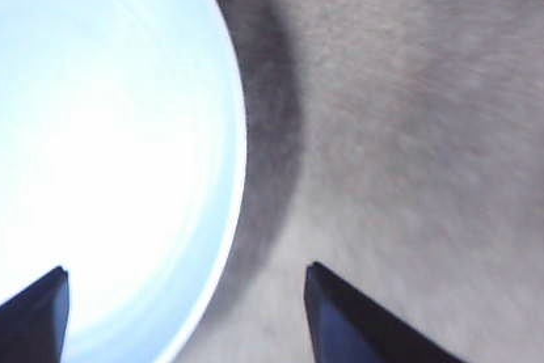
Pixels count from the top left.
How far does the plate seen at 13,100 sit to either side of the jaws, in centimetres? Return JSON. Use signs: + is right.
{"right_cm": -7.0}
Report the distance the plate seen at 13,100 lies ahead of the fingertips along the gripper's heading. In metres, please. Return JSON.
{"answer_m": 0.123}
